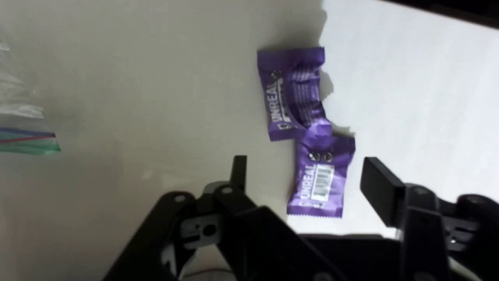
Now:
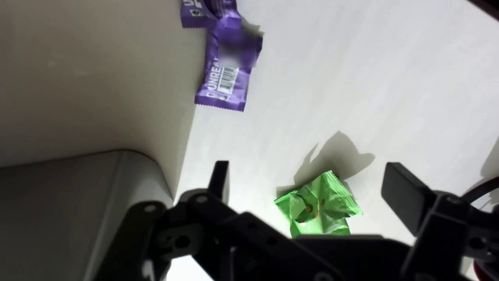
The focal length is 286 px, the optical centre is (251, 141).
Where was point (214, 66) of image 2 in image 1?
[306, 174]
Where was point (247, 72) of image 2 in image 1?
[343, 176]
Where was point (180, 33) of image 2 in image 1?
[268, 146]
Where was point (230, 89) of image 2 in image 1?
[325, 196]
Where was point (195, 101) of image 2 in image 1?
[287, 212]
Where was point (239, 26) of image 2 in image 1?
[330, 132]
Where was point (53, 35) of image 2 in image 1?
[155, 165]
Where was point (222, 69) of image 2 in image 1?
[315, 176]
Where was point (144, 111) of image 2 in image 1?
hidden
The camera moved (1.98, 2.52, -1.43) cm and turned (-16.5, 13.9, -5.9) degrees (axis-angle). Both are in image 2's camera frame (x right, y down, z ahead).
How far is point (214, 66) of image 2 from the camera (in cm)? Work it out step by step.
Match in image 1: (306, 174)
Lens distortion: small
Without the rotation = (306, 174) rotated by (16.5, -13.9, 5.9) degrees = (236, 93)
Disparity in y = 93 - 66 = 27 px
Pixels from centre = 93 - 141 = -48 px
Depth = (focal length * move down - pixels from centre * move ahead) / disparity = (286 * 2.52 - (-48) * (-1.43)) / 27 = (720.72 - 68.64) / 27 = 652.08 / 27 = 24.2 cm
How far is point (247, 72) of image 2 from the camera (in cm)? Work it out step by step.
Match in image 1: (343, 176)
Lens distortion: small
Without the rotation = (343, 176) rotated by (16.5, -13.9, 5.9) degrees = (271, 98)
Disparity in y = 98 - 72 = 26 px
Pixels from centre = 98 - 141 = -43 px
Depth = (focal length * move down - pixels from centre * move ahead) / disparity = (286 * 2.52 - (-43) * (-1.43)) / 26 = (720.72 - 61.49) / 26 = 659.23 / 26 = 25.4 cm
